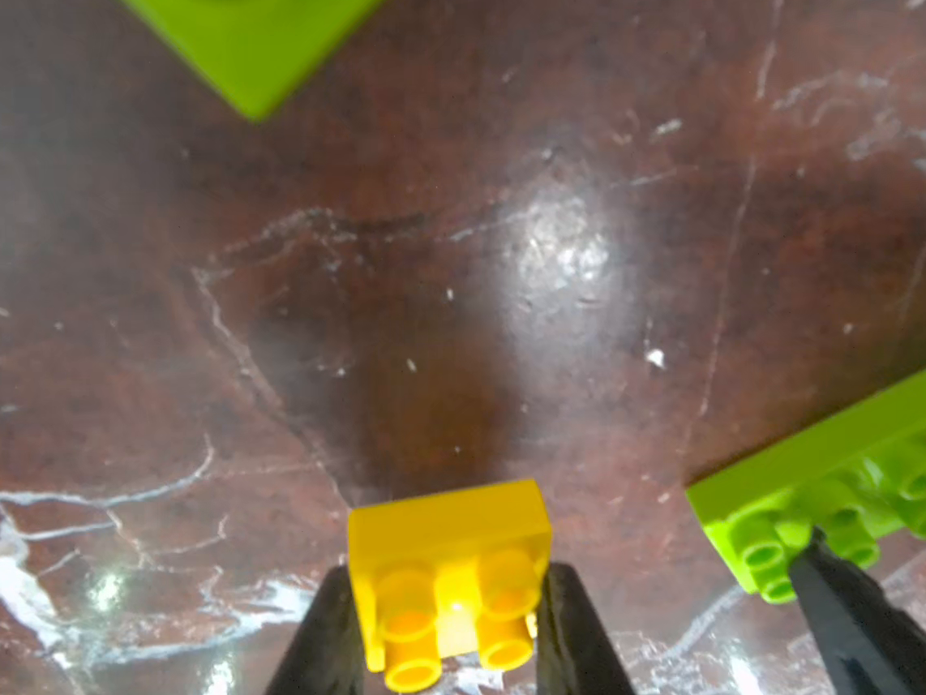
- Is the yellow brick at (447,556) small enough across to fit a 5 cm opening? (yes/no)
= yes
